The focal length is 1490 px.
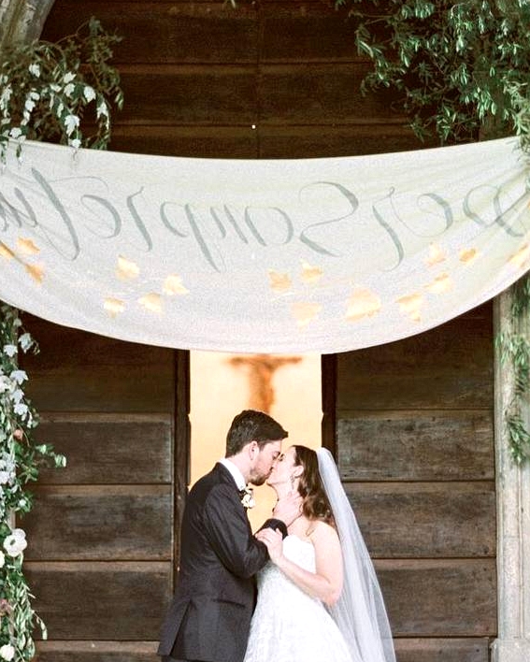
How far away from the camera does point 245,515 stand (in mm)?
5100

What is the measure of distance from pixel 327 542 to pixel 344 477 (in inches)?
36.3

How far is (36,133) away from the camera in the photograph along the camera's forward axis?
6000 millimetres

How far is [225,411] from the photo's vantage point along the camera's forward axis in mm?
8480

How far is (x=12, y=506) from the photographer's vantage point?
19.3ft

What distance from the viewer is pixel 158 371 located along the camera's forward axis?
622 cm

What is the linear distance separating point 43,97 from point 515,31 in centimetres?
188

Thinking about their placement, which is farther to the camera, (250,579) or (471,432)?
(471,432)

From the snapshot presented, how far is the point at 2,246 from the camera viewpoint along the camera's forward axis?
5.68m

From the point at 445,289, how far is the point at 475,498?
0.99 m

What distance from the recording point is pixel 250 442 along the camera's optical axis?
524 centimetres

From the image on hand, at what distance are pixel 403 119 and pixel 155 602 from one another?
2.25 metres

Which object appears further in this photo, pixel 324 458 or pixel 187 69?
pixel 187 69

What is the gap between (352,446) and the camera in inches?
242

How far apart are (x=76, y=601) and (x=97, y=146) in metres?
1.85

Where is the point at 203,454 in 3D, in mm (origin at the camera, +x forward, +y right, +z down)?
(8342, -344, 690)

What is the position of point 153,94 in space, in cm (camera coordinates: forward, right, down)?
(632, -47, -100)

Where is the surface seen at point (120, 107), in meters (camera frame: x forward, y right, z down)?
(6.12, -0.60, -0.92)

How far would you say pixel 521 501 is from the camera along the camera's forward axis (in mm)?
5832

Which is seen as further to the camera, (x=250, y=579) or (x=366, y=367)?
(x=366, y=367)

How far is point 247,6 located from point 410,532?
7.63ft
